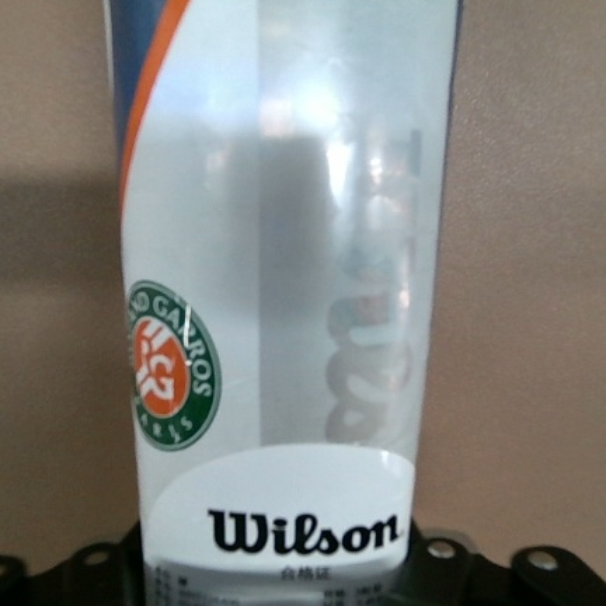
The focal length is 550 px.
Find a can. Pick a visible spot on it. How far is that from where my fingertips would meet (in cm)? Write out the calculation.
Where the fingertips would meet: at (281, 500), depth ≈ 16.4 cm
Can: at (286, 288), depth ≈ 8.7 cm
Forward = object depth - fingertip depth = 8.7 - 16.4 = -7.7 cm
Right of the fingertips ≈ 0.6 cm
Down from the fingertips ≈ -6.2 cm
Distance = sqrt(forward^2 + right^2 + down^2) = sqrt((-7.7)^2 + 0.6^2 + (-6.2)^2) = 9.9 cm
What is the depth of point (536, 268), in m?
0.169
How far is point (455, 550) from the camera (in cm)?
11.5
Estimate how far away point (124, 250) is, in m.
0.095
